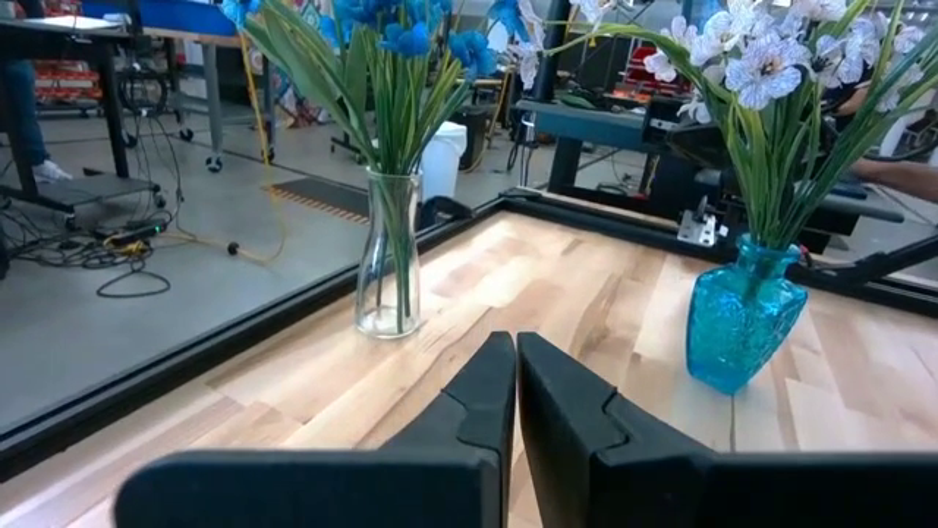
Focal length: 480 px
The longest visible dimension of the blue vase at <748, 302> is 121 mm.
